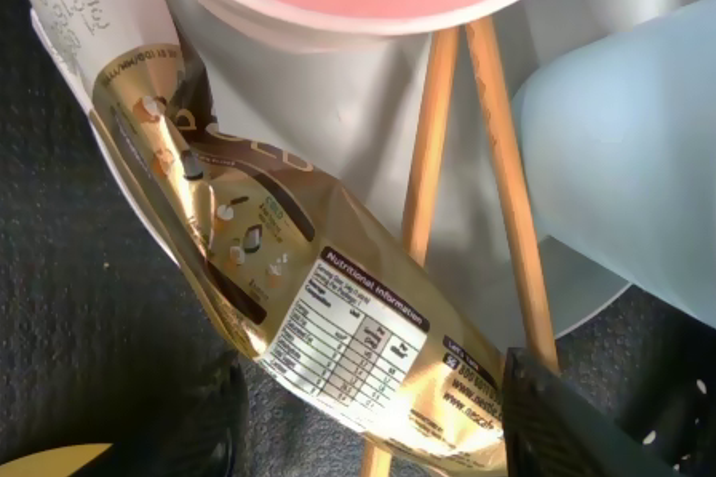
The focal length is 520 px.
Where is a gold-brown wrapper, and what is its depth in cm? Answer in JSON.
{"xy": [322, 301], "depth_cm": 10.3}
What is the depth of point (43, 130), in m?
0.13
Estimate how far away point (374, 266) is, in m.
0.11
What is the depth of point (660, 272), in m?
0.10
